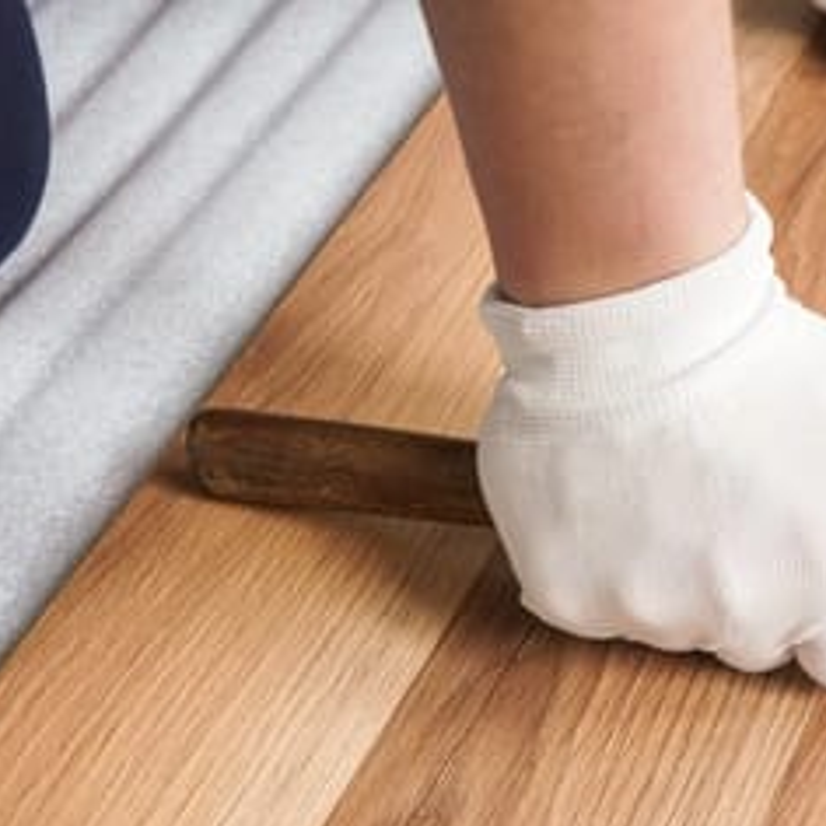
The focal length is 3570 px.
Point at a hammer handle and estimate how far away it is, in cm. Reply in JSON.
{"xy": [453, 495], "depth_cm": 112.5}
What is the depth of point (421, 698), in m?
1.123
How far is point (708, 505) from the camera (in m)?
1.061
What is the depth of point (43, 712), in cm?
112.5
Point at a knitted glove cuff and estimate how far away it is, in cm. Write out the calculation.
Pixel: (635, 327)
Edges: (509, 376), (775, 274)
Apparent size = sqrt((775 - 509)**2 + (376 - 274)**2) = 285 px
Physical size ~ 8.4 cm
Distance from the camera = focal length * physical size / apparent size = 3570 * 8.4 / 285 = 105.2 cm
